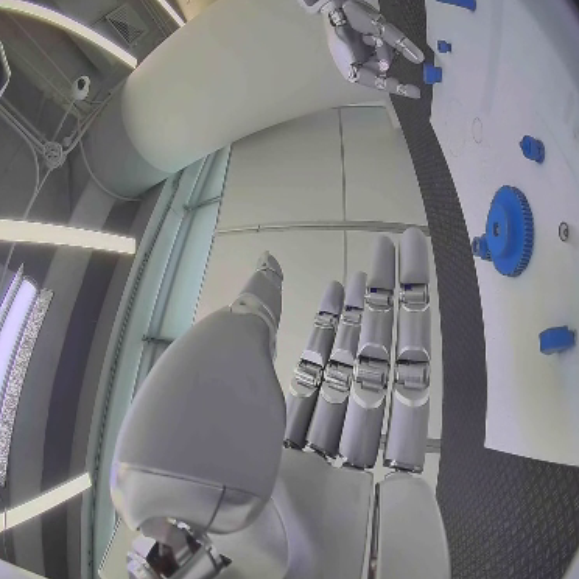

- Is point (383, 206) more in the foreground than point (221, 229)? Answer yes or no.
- Yes.
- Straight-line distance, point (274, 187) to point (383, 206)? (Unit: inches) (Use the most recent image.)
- About 22.7in.
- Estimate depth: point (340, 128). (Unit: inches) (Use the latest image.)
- About 44.4in.
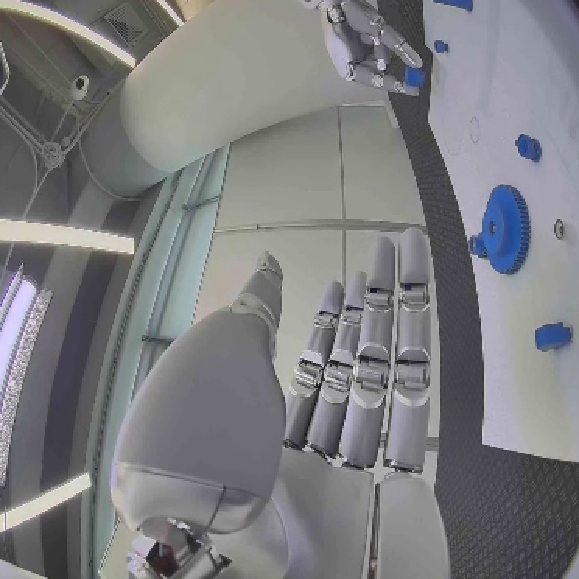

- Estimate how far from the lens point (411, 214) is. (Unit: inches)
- About 34.6in.
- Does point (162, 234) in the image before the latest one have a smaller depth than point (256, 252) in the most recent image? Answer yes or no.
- No.
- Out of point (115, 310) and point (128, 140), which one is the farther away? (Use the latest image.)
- Point (115, 310).
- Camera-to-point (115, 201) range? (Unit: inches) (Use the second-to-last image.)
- About 49.7in.
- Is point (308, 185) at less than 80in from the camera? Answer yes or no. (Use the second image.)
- Yes.
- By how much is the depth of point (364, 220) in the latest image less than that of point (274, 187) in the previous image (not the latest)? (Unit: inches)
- 8.3in.
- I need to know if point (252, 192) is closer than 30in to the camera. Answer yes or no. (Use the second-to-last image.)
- No.
